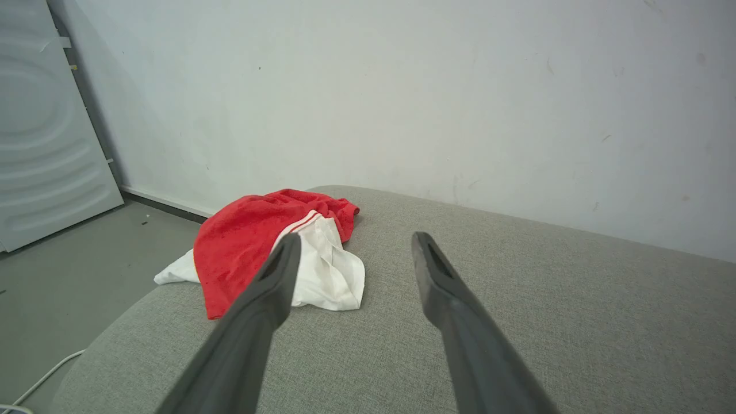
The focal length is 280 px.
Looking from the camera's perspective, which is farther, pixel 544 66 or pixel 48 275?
pixel 48 275

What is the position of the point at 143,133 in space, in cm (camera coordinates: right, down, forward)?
(-85.8, -25.9, 107.8)

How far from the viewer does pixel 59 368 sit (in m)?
0.621

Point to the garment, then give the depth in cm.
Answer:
(246,241), 34.6 cm

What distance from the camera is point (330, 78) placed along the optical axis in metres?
0.653

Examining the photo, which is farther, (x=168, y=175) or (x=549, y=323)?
(x=168, y=175)

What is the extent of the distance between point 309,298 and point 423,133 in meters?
0.452

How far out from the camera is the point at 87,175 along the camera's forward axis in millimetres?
1123

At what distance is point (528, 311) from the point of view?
27.0 cm

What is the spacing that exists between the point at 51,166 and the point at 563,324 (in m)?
1.564

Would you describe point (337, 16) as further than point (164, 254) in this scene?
No

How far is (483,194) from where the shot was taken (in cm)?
61.9

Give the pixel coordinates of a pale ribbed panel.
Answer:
(39, 126)

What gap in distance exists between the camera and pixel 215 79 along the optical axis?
0.801 metres

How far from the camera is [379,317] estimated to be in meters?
0.271

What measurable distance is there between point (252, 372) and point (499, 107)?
586mm

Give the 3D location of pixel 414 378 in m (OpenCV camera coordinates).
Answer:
(0.038, 0.140, 0.223)

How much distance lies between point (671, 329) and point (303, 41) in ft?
2.468

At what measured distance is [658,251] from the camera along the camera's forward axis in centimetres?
37.4
